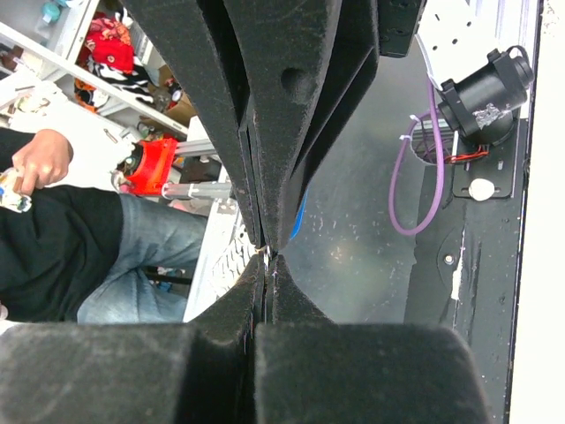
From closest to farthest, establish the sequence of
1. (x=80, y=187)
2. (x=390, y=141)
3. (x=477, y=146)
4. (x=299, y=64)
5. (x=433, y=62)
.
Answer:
(x=299, y=64), (x=433, y=62), (x=477, y=146), (x=390, y=141), (x=80, y=187)

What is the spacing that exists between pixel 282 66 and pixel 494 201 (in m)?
0.461

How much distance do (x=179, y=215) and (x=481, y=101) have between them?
3.104ft

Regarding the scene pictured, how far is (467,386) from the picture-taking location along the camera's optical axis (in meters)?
0.030

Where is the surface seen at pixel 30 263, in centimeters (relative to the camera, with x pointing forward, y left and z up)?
(84.5, 62.8, -12.3)

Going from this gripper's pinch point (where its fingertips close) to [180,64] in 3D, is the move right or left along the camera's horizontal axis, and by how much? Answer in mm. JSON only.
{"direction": "left", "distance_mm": 17}

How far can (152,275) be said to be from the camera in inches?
51.23

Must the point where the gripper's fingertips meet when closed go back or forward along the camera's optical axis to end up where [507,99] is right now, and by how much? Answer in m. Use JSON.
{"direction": "forward", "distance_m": 0.204}

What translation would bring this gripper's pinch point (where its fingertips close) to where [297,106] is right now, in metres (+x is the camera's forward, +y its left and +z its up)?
(-0.072, -0.009, 0.044)

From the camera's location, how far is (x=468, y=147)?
474mm

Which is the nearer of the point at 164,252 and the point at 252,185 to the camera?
the point at 252,185

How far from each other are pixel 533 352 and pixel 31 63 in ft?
7.337

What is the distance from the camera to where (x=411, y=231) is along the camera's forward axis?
0.439 meters

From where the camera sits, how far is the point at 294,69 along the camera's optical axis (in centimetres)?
7.0

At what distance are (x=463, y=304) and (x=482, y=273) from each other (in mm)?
45

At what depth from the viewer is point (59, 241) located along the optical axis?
0.882m

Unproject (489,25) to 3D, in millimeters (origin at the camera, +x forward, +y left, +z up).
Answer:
(510, -305, 281)

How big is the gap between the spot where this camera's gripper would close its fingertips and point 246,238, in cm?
53.6

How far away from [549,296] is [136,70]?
1.909 meters

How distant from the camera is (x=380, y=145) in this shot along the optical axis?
568 mm

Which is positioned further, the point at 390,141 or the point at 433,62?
the point at 390,141

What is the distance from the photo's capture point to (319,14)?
0.183 ft

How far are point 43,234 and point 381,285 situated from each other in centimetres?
83.7

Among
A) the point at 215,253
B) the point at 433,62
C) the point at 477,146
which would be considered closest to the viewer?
the point at 433,62

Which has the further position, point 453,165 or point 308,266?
point 308,266

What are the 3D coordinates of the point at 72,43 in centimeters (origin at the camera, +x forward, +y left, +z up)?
(158.8, 98.3, 78.9)

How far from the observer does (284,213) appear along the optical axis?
4.64 inches
